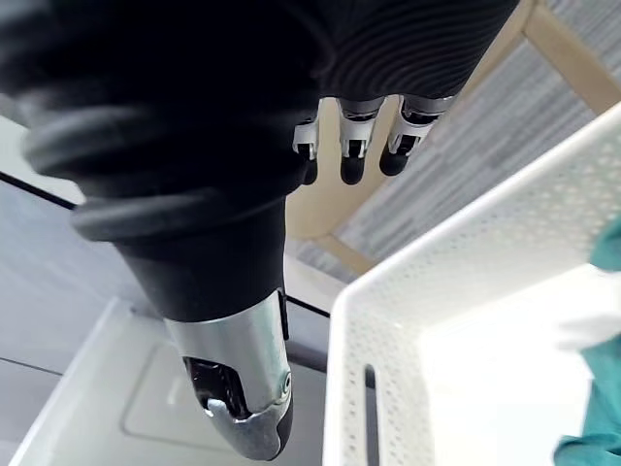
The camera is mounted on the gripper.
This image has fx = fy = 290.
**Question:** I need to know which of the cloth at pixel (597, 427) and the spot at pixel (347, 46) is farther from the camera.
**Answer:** cloth at pixel (597, 427)

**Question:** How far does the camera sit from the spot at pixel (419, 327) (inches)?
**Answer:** 13.2

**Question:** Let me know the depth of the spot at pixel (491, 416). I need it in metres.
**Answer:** 0.286

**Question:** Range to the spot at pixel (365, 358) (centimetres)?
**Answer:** 30.4

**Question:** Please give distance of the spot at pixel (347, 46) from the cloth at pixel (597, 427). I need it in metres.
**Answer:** 0.324

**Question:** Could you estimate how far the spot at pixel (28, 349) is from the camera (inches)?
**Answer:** 24.9

